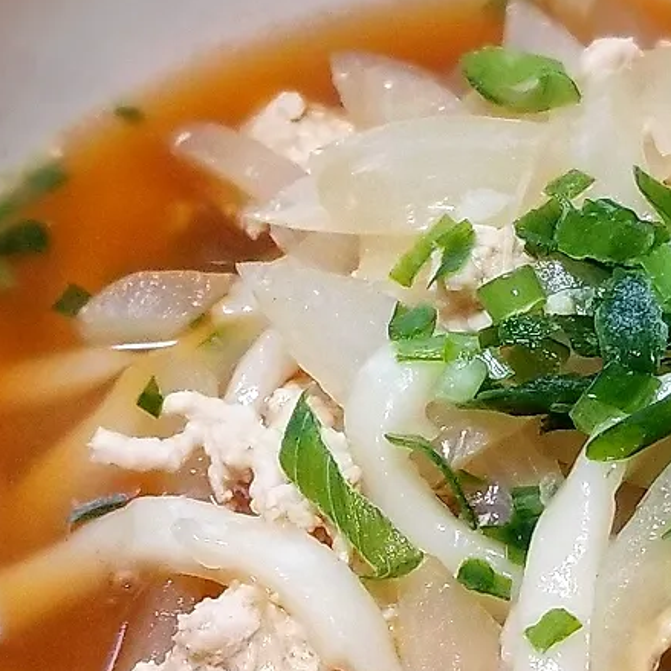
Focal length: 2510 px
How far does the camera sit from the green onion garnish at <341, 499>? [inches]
Around 11.1 inches.
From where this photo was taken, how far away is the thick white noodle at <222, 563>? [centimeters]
Around 29.0 centimeters.
